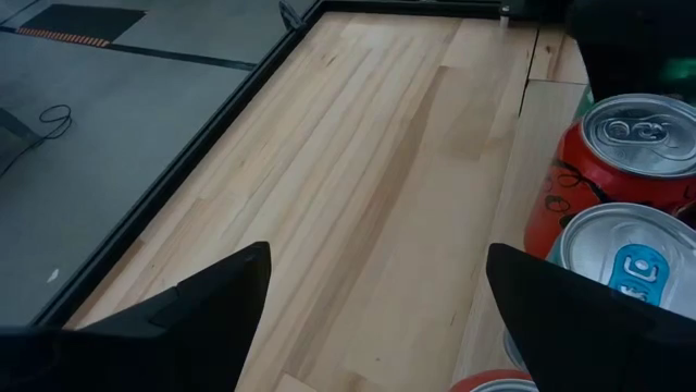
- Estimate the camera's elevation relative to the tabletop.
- 12.3 inches
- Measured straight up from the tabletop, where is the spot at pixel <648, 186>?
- 6.4 inches
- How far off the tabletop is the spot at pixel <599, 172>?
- 6.3 inches
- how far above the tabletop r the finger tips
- 8.3 inches
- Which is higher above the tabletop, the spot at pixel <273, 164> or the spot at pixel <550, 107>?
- The spot at pixel <550, 107>
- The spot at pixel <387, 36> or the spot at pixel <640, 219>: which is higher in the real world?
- The spot at pixel <640, 219>
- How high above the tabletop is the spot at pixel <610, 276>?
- 7.0 inches
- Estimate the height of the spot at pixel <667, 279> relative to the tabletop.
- 7.0 inches
